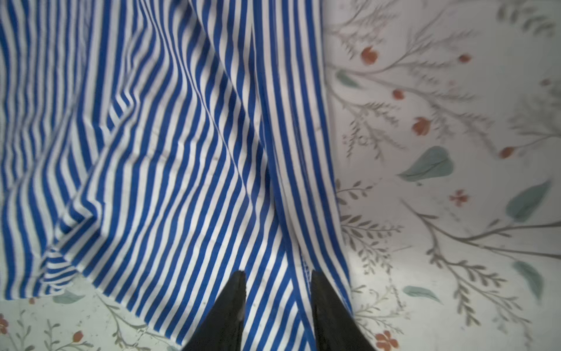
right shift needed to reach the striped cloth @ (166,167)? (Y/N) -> N
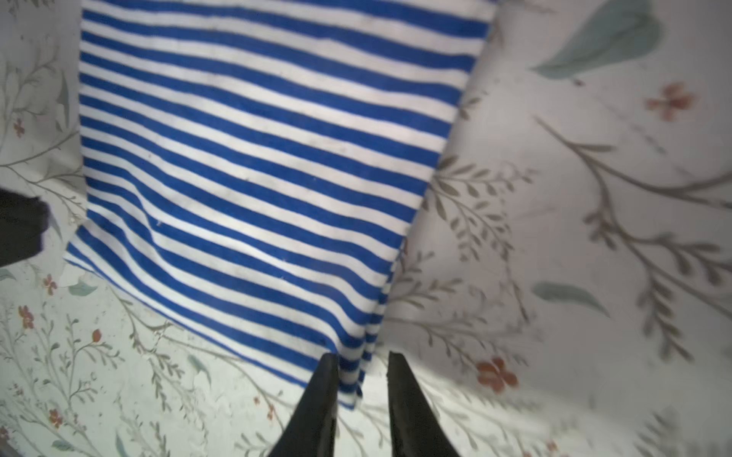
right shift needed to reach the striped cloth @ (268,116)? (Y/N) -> N
